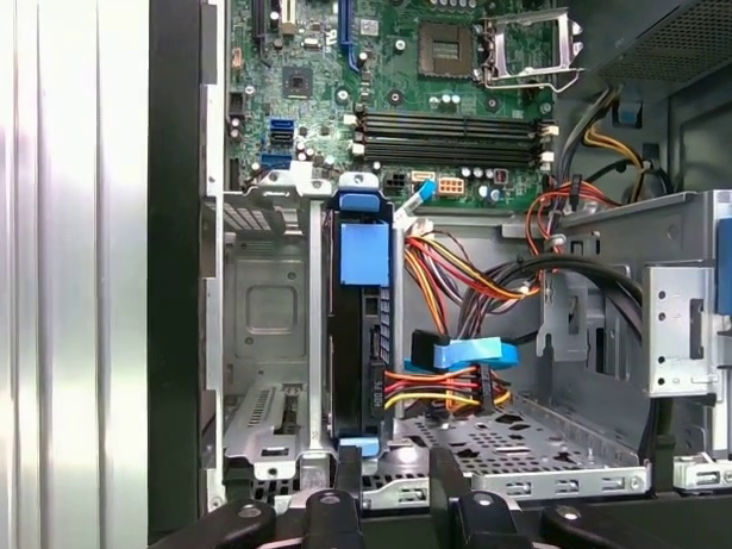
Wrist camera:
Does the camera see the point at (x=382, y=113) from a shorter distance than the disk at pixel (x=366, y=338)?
No.
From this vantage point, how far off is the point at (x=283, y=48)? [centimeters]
34.6 cm.
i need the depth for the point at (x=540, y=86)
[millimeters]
355 mm.
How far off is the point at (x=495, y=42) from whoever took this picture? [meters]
0.361 m.
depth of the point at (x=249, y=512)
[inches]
4.0 in.
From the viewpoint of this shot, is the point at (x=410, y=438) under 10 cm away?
No.
